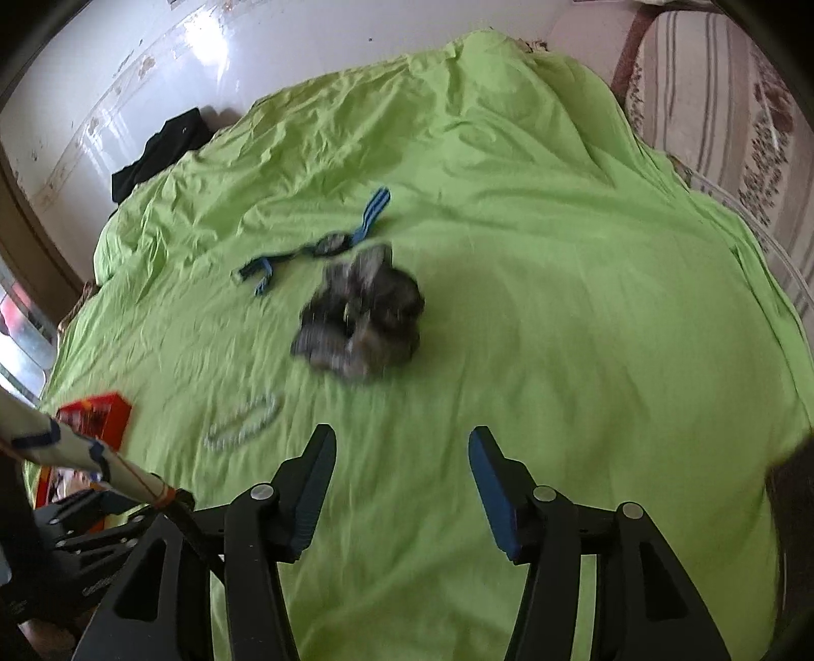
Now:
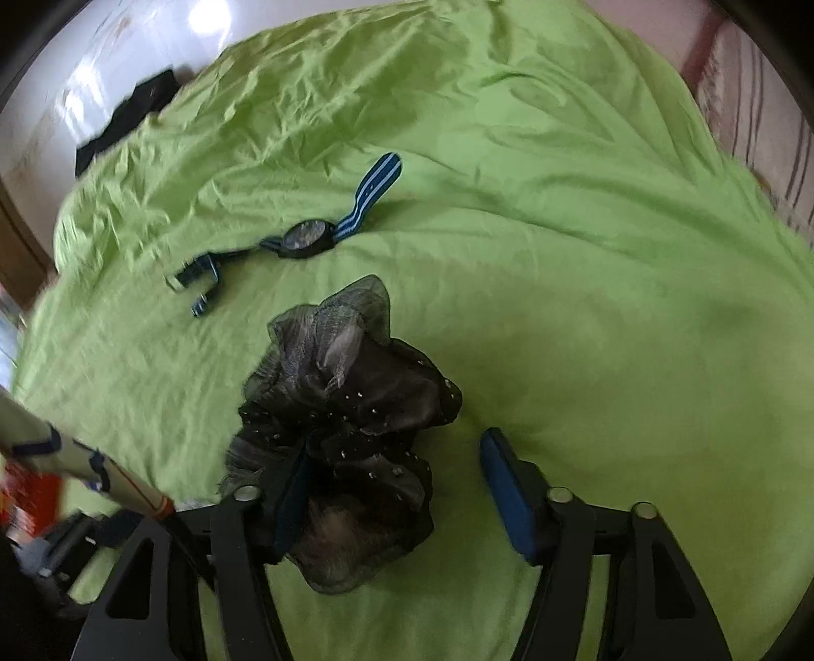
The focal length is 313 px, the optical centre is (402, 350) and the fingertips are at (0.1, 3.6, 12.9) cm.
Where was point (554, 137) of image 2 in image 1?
[487, 165]
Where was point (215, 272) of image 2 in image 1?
[270, 268]
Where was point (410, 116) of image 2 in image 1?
[397, 158]
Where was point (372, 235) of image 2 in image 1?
[375, 240]
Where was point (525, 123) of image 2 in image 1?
[468, 158]
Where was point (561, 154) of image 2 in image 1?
[492, 175]
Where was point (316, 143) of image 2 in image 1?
[333, 180]
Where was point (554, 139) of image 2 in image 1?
[487, 166]
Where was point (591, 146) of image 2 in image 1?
[512, 167]
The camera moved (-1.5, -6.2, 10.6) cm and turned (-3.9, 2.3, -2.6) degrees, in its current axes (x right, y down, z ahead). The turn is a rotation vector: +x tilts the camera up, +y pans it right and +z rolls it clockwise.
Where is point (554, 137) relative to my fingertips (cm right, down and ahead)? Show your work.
Same point in image 1: (487, 165)
Lens distortion: too large to triangulate
Depth by eye: about 14.7 cm
Right of the camera: about 9.7 cm
Down from the camera: about -13.6 cm
Offset = (right, down, depth) - fingertips = (9.7, -13.6, 14.7) - (0.1, 3.6, 12.9) = (9.6, -17.2, 1.8) cm
Would the fingertips close on that exact spot? no
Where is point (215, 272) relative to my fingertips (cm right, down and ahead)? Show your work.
Same point in image 1: (270, 268)
Lens distortion: too large to triangulate
Depth by eye: about 20.1 cm
Right of the camera: about -14.1 cm
Down from the camera: about -5.9 cm
Offset = (right, down, depth) - fingertips = (-14.1, -5.9, 20.1) - (0.1, 3.6, 12.9) = (-14.2, -9.5, 7.2) cm
Would the fingertips close on that exact spot? no
